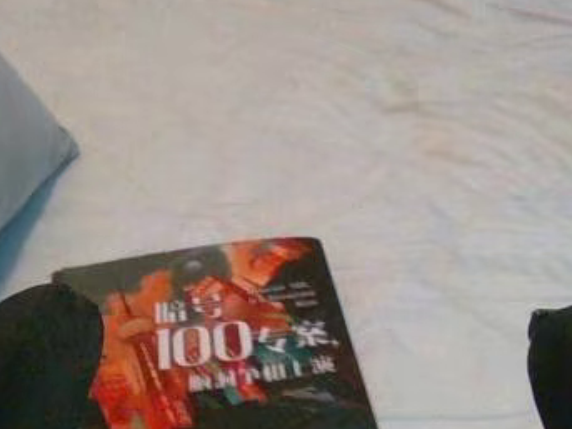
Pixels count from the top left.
The offset in depth of point (270, 12) relative to point (499, 354) is 37.4 centimeters.
In the depth comparison of point (414, 331) and point (217, 209), the closer one is point (414, 331).
Of point (82, 156) and point (516, 80), nearest the camera position is point (82, 156).
Measured from the camera, point (416, 114) is 53.9 centimeters away.
